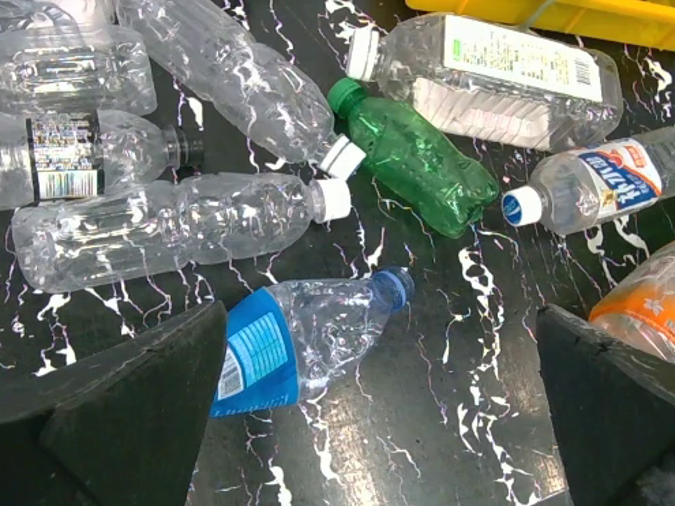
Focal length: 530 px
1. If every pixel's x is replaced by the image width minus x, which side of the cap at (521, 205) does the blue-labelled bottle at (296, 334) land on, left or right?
right
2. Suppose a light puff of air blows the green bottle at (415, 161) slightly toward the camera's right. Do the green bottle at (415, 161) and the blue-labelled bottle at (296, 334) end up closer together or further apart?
further apart
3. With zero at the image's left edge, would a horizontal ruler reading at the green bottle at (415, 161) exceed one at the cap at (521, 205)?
no
